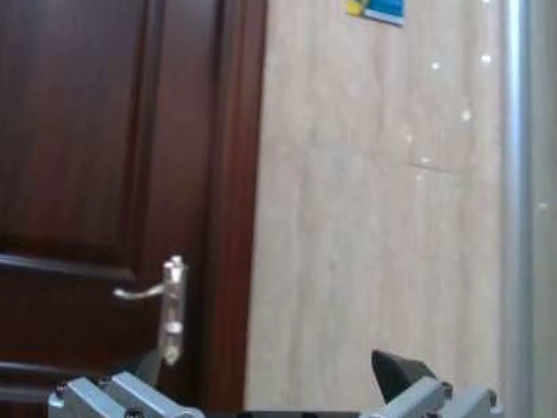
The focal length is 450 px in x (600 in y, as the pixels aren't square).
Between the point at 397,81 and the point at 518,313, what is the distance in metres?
0.39

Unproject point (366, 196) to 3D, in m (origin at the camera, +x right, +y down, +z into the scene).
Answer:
(0.159, -0.018, 0.805)

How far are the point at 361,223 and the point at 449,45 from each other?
1.108 feet

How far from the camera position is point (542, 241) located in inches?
34.18

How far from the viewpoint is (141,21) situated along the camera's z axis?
2.698 ft

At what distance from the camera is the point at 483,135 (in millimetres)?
889

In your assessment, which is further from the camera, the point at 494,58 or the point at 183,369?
the point at 494,58

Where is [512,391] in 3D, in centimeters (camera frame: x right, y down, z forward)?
(42.0, 24.6, 81.8)

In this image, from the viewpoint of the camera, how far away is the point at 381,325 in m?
0.78

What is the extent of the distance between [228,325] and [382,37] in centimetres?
50.0

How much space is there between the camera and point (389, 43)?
85.9cm

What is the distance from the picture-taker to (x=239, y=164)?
73.2 centimetres

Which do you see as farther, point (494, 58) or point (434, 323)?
point (494, 58)

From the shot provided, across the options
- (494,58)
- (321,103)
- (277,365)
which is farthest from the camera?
(494,58)

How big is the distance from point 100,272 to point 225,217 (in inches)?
9.49

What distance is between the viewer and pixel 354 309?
773mm

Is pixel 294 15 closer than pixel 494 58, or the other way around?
pixel 294 15

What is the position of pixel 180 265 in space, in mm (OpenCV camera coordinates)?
(-174, 76, 784)

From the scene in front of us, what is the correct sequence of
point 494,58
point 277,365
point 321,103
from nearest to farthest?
point 277,365 → point 321,103 → point 494,58

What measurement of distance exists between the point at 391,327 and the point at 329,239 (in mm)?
158

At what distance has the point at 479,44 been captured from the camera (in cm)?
91.5

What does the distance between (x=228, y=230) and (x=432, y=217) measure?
383 mm

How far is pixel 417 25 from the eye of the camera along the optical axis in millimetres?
881
